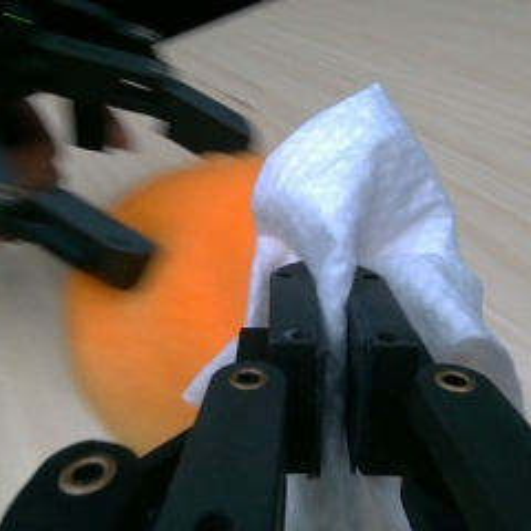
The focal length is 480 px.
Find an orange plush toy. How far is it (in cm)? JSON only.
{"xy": [149, 332], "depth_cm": 12.1}
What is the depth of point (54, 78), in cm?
17.7
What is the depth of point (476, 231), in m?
0.25
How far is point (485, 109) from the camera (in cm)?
33.0
